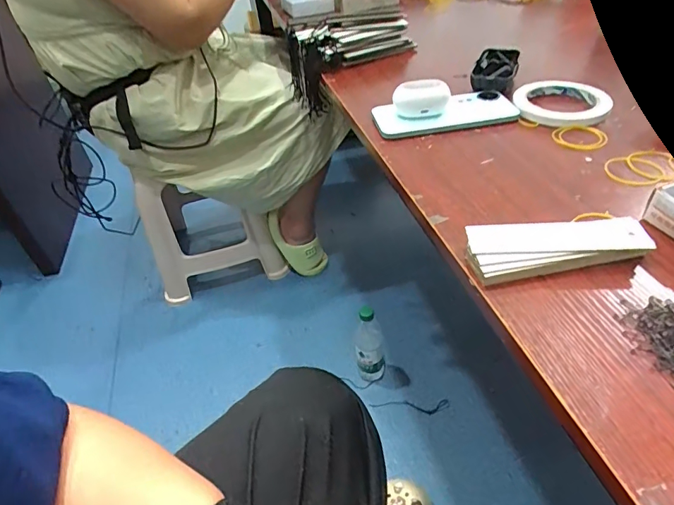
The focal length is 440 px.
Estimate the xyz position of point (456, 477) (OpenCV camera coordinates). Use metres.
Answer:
(0.248, 0.465, 0.904)

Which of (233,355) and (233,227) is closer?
(233,355)

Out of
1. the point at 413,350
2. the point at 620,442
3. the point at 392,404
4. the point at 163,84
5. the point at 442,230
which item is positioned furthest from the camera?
the point at 413,350

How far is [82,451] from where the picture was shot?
257 mm

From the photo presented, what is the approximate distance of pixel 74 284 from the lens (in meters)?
1.508

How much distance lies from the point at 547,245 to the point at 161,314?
1.274m

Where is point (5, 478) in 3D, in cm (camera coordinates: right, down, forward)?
(-16.0, 10.9, 21.1)

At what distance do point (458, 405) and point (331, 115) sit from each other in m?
0.723

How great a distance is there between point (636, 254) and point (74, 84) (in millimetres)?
1062

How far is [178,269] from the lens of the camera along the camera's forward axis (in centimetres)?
128.6

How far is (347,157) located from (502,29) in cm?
75.2

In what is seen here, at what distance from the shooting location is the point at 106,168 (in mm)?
1132

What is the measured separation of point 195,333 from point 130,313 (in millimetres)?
244

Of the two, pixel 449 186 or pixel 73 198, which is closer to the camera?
pixel 449 186

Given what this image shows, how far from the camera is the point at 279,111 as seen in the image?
952 millimetres

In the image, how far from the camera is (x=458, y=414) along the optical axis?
101.3 centimetres

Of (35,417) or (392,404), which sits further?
(392,404)

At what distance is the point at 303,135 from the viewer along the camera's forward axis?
3.246 feet

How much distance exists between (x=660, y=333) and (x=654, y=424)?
67 millimetres

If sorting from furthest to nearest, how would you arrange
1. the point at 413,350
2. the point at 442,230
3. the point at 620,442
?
the point at 413,350, the point at 442,230, the point at 620,442

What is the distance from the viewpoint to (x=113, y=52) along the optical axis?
904 mm

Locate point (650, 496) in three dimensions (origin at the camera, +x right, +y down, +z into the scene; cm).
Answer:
(14.9, 11.6, 20.7)

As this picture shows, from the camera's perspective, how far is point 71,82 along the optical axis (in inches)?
36.74
